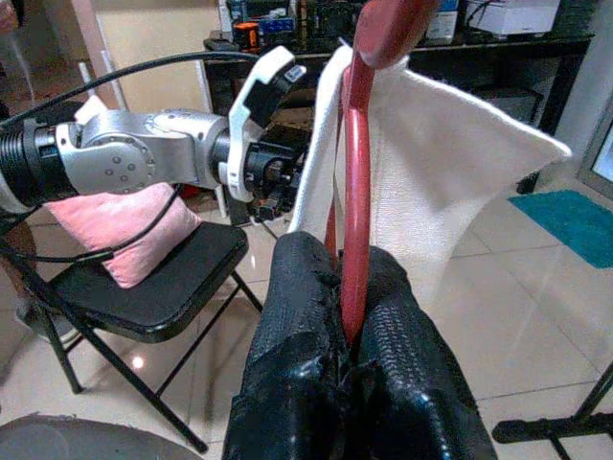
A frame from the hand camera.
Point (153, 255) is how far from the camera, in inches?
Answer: 36.5 in
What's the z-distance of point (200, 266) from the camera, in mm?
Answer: 936 mm
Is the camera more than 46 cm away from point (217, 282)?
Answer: yes
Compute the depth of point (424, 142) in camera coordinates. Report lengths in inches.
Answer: 5.9 in
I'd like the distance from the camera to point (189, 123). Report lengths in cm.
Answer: 31.7 cm
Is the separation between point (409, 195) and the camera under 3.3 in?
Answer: no
